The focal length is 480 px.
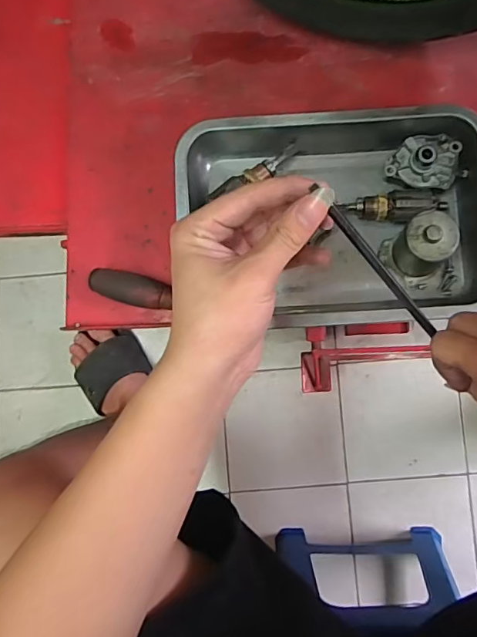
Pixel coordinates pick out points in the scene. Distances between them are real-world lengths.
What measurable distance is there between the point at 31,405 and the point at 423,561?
68.7 cm

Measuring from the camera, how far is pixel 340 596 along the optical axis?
2.504ft

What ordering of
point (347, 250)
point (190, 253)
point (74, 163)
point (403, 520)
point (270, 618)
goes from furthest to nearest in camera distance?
point (403, 520) > point (74, 163) > point (347, 250) > point (270, 618) > point (190, 253)

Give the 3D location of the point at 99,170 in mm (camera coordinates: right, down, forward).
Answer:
(-149, -162, 536)

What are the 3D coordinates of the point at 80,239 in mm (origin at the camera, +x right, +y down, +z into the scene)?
(-167, -85, 528)

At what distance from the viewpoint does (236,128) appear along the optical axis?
482 mm

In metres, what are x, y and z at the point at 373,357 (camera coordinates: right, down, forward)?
(0.196, 0.056, 0.670)

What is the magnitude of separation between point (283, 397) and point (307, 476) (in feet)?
0.454

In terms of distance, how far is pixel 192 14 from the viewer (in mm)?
543

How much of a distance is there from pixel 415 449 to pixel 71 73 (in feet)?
2.395

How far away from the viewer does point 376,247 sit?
488mm

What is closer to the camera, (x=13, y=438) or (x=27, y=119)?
(x=27, y=119)

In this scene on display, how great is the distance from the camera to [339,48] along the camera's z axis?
0.520 metres

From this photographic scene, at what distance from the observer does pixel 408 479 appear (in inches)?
30.51

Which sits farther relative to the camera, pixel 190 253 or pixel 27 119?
pixel 27 119

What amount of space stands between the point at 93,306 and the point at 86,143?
182 millimetres

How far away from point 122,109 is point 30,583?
461 mm

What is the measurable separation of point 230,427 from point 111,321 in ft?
1.199

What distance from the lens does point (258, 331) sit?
26.8cm

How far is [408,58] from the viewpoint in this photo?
0.512 metres

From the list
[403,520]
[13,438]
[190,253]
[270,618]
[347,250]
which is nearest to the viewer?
[190,253]

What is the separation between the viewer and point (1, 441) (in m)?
0.865

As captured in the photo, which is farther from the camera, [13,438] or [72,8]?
[13,438]
